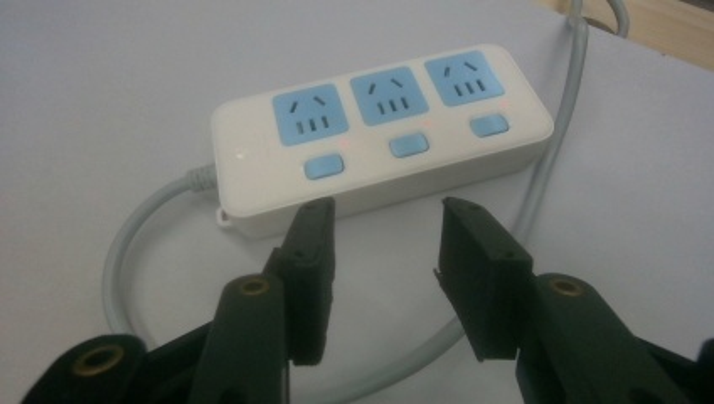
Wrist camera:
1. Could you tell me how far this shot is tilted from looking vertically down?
approximately 26 degrees
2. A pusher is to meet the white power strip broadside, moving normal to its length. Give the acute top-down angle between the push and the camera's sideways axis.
approximately 78 degrees
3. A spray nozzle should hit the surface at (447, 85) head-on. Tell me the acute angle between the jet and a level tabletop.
approximately 89 degrees
